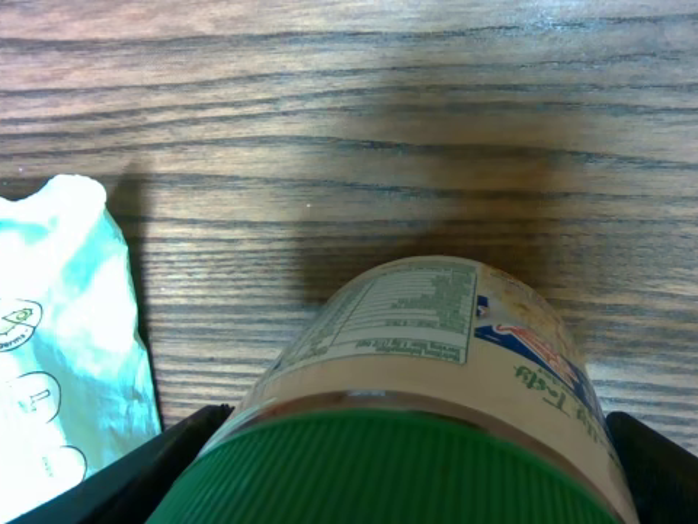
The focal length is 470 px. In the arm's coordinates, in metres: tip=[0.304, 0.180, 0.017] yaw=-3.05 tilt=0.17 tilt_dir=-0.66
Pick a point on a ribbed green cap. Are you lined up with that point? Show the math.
Ribbed green cap: pixel (367, 466)
Spot straight below the gripper: (428, 367)
Gap right in the picture: about -0.001 m
Gap up in the picture: about 0.022 m, ignoring height (the point only appears below the landing spot because of the viewpoint)
Picture right, in the arm's axes = (cos(yaw), sin(yaw)) = (cos(-3.05), sin(-3.05)) = (-0.996, -0.091)
Picture up, in the arm's axes = (-sin(yaw), cos(yaw)) = (0.091, -0.996)
Move = gap right * picture right + gap up * picture up = -0.001 * (-0.996, -0.091) + 0.022 * (0.091, -0.996) = (0.003, -0.022) m
Target = tip + move = (0.304, 0.180) + (0.003, -0.022) = (0.307, 0.158) m
Distance to move = sqrt(0.003^2 + (-0.022)^2) = 0.022 m
Lined up (within 0.02 m)? 0.022 >= 0.02, so no
